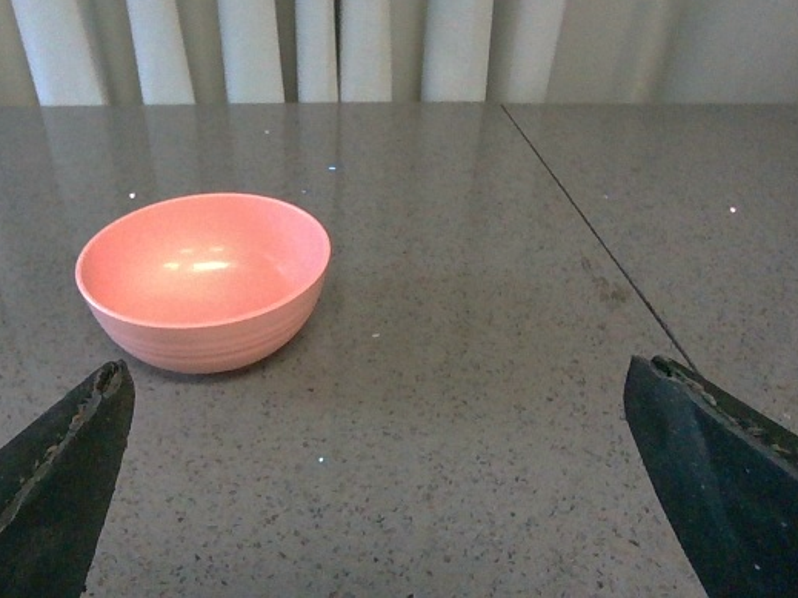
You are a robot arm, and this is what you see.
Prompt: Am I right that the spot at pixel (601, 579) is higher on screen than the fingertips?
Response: no

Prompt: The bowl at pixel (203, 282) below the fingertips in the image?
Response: no

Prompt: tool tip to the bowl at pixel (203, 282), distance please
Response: ~0.300 m

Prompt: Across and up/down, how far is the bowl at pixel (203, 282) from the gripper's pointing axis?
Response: 0.077 m to the left, 0.151 m down

